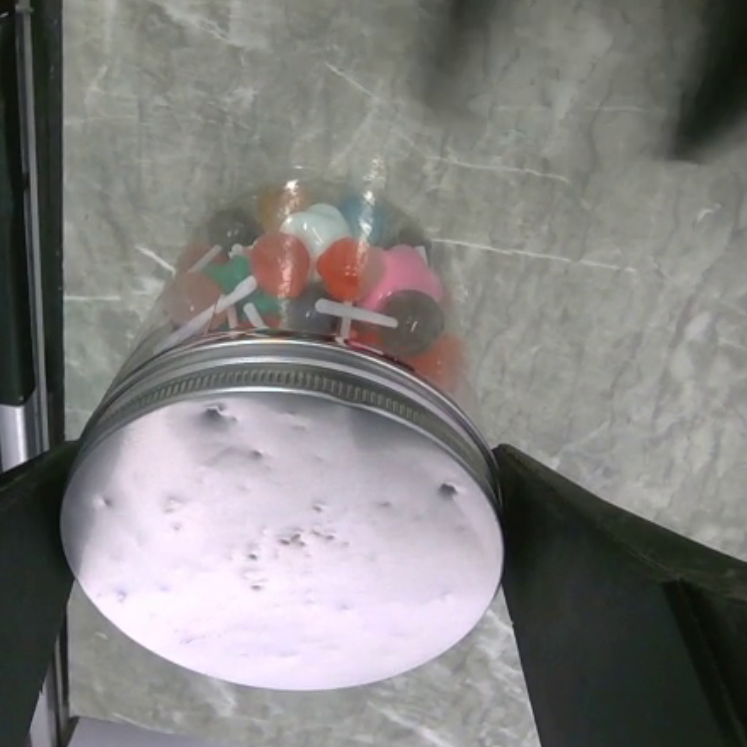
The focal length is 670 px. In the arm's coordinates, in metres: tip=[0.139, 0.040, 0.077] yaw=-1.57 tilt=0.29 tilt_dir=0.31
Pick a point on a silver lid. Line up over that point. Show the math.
Silver lid: pixel (279, 509)
Where the gripper would land: (285, 457)
Error right in the picture ≈ 0.004 m
Error up in the picture ≈ 0.013 m (as if seen from straight overhead; perspective puts the point's pixel below the landing spot)
Picture right, in the arm's axes = (cos(yaw), sin(yaw)) = (cos(-1.57), sin(-1.57)) = (0.001, -1.000)
Picture up, in the arm's axes = (-sin(yaw), cos(yaw)) = (1.000, 0.001)
Move = error right × picture right + error up × picture up = 0.004 × (0.001, -1.000) + 0.013 × (1.000, 0.001) = (0.013, -0.004) m
Goal = tip + move = (0.139, 0.040) + (0.013, -0.004) = (0.152, 0.036) m
Length of the move = √(0.013² + (-0.004)²) = 0.014 m
Lined up to begin with (within 0.02 m)? 0.014 < 0.02, so yes
